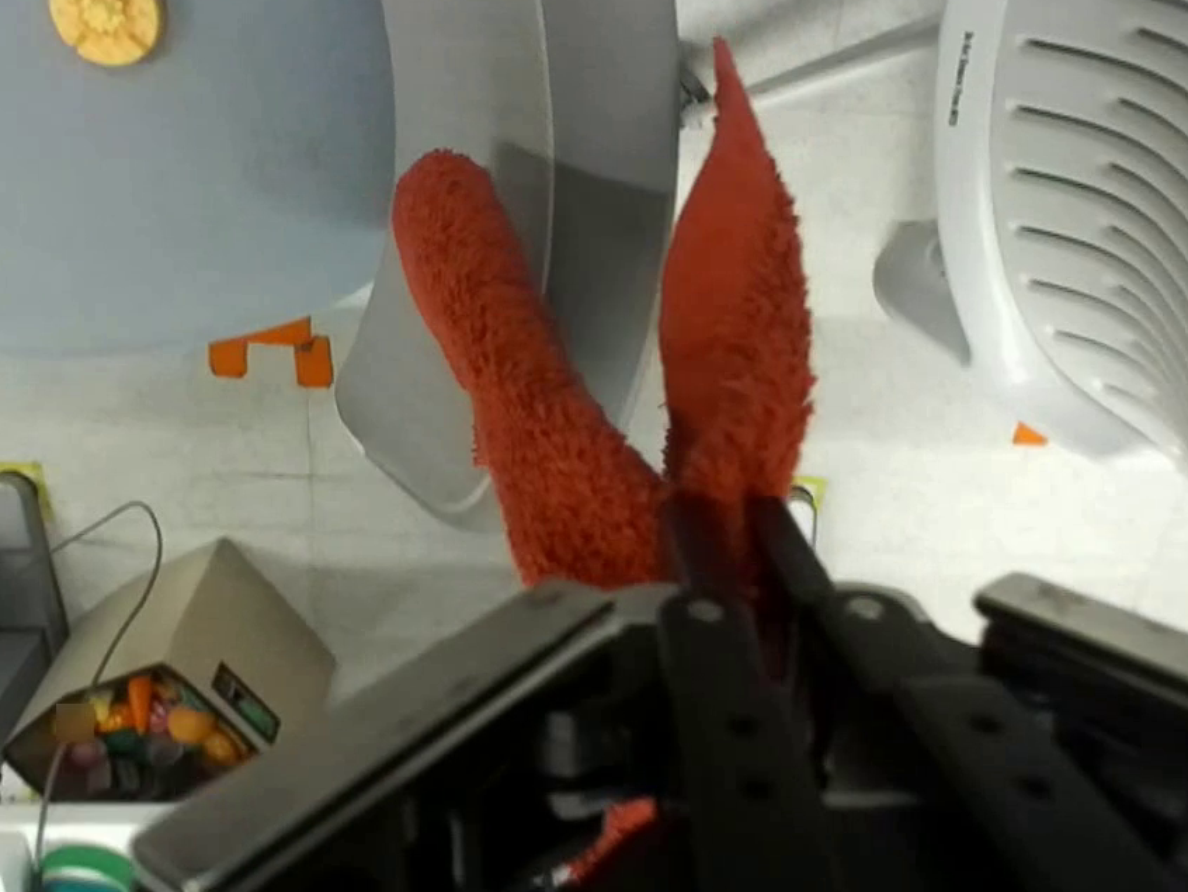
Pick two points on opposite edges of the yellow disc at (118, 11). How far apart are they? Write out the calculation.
Actual size ≈ 7.2 cm
Endpoints: (51, 11), (160, 11)
Size in the image = 160 - 51 = 109 px
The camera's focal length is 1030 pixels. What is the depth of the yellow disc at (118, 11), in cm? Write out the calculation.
Distance from the camera = focal length * actual size / size in the image = 1030 * 7.2 / 109 = 68.0 cm
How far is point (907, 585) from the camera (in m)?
1.533
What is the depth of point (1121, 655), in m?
0.115
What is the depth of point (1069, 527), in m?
1.462
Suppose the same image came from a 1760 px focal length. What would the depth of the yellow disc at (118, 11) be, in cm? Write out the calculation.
Distance from the camera = focal length * actual size / size in the image = 1760 * 7.2 / 109 = 116.3 cm
